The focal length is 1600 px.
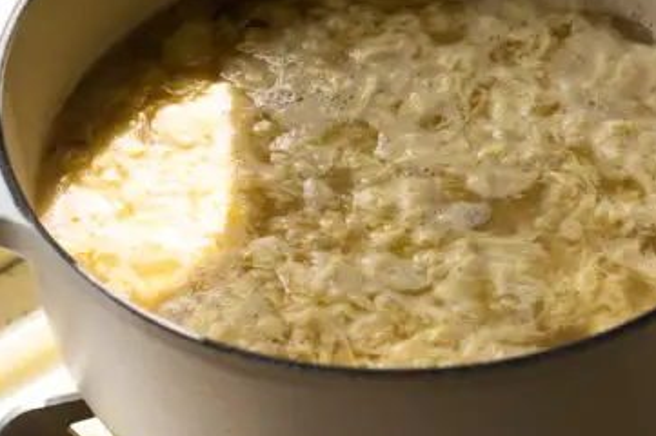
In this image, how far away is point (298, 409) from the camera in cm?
47

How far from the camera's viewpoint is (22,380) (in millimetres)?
940

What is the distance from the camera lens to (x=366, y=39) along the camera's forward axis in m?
0.69

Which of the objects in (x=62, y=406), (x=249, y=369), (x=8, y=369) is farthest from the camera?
(x=8, y=369)

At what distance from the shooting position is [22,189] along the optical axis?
52cm

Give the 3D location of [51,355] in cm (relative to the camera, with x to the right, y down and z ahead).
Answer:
(-16, 8, 95)

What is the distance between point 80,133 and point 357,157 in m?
0.11

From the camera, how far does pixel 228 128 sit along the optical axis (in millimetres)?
646

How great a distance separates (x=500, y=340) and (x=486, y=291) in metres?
0.02

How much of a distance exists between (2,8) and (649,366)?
0.27 meters

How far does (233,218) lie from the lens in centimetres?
60

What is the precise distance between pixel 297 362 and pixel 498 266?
14 cm

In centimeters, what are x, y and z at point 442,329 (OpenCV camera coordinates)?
(4, 4, 55)

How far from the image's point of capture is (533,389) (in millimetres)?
466

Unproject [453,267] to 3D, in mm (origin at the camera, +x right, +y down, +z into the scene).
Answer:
(45, 18, 574)

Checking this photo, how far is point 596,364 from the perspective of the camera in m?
0.47

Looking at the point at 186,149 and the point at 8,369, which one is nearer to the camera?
the point at 186,149

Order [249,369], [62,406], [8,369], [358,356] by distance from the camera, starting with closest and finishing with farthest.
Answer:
[249,369] < [358,356] < [62,406] < [8,369]

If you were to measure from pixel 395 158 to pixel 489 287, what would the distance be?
8 cm

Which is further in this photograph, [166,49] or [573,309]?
[166,49]

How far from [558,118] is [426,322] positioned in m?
0.13

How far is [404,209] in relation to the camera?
1.96ft

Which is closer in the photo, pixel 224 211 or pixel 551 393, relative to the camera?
pixel 551 393
